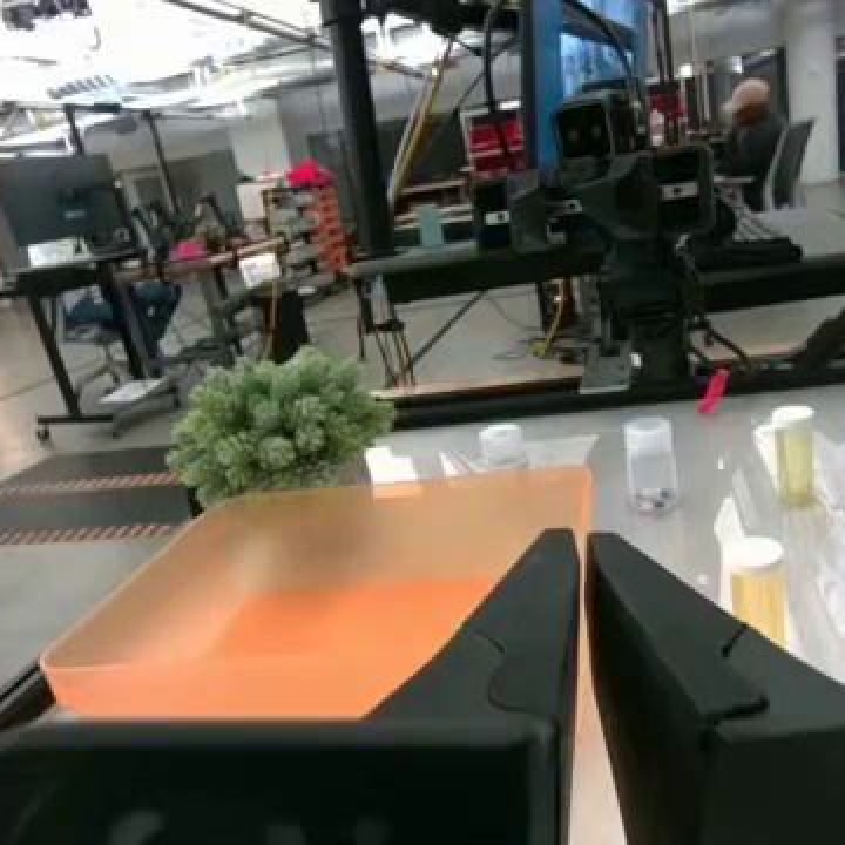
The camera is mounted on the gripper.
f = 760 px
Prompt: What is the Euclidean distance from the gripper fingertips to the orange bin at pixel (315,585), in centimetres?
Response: 41 cm.

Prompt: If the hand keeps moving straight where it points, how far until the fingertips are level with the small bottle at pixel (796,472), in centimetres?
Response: 34 cm.

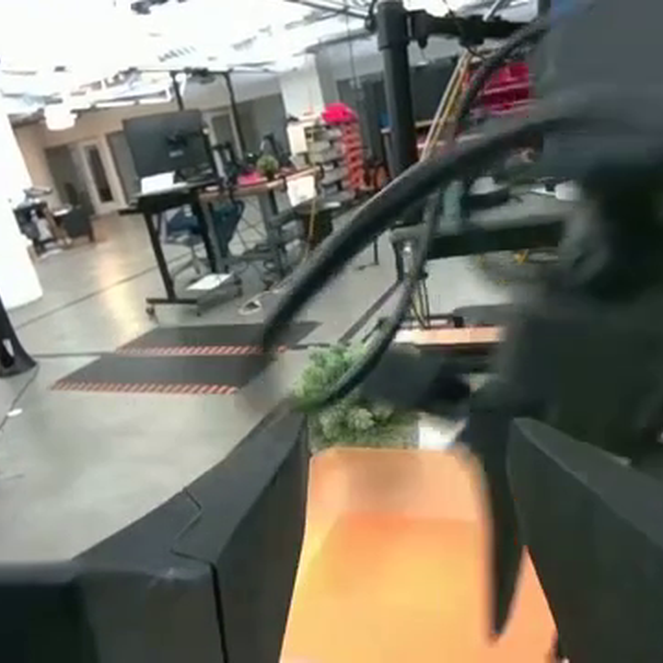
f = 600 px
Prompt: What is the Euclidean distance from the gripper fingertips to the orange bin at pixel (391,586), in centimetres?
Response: 40 cm.

